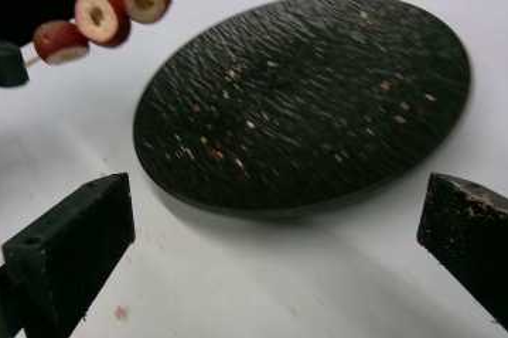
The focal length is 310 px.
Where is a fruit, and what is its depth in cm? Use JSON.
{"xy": [61, 45], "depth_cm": 17.5}
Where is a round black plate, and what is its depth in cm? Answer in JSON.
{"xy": [303, 102], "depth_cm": 19.8}
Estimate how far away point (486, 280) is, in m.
0.069
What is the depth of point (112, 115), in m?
0.267
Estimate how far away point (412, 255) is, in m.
0.132
